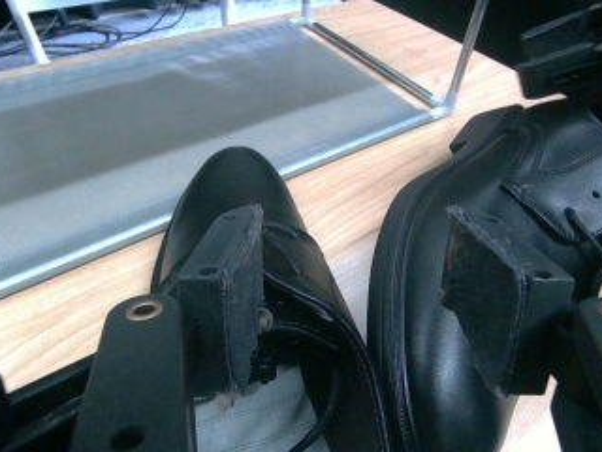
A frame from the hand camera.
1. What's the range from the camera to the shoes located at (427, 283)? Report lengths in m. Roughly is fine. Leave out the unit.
0.18
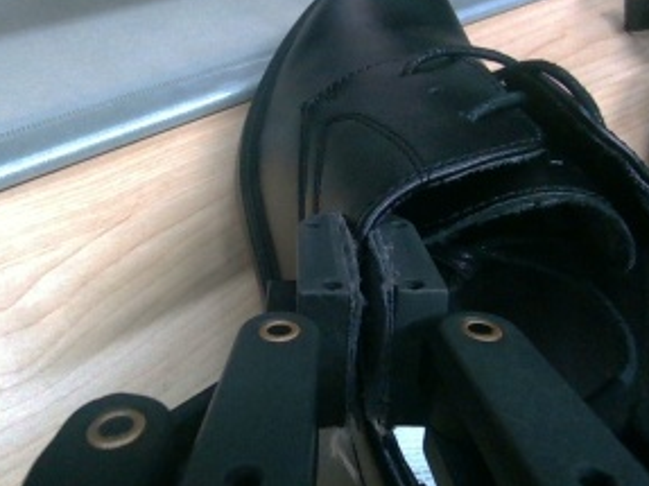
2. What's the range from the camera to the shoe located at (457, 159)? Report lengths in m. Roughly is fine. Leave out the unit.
0.11
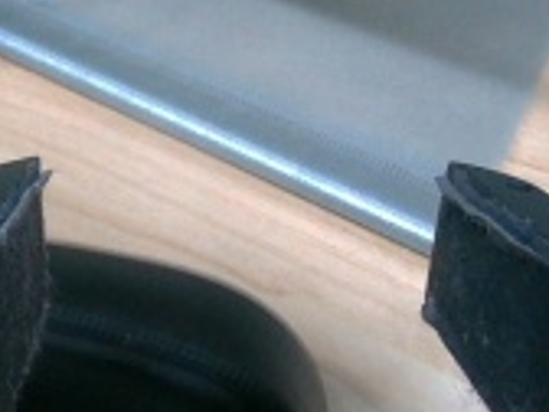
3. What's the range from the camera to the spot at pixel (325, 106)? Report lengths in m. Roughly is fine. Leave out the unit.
0.25
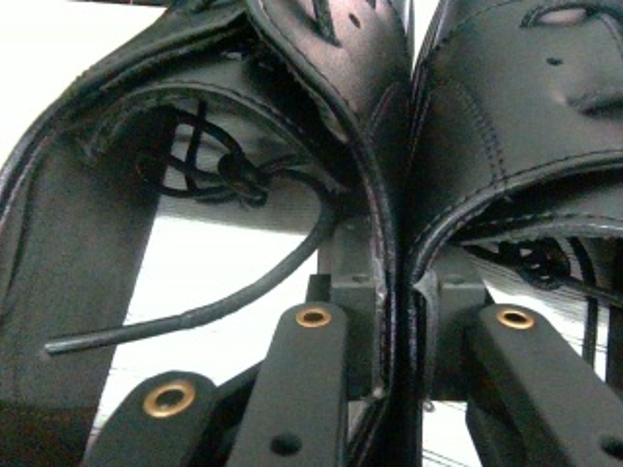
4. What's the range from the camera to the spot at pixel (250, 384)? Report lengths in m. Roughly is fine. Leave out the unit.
0.07
